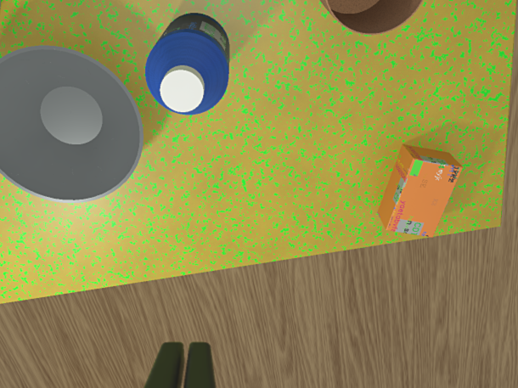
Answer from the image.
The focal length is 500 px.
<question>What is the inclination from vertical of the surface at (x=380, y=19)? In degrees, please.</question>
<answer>2°.</answer>
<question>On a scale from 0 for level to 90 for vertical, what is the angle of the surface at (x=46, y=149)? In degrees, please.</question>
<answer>40°.</answer>
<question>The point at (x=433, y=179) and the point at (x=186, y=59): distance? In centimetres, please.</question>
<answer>29 cm.</answer>
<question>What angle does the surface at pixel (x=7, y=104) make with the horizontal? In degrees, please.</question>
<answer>41°.</answer>
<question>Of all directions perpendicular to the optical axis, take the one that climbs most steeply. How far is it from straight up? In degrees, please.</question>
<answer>62°.</answer>
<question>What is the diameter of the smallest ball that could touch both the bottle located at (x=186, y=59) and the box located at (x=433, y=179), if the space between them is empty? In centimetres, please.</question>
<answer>20 cm.</answer>
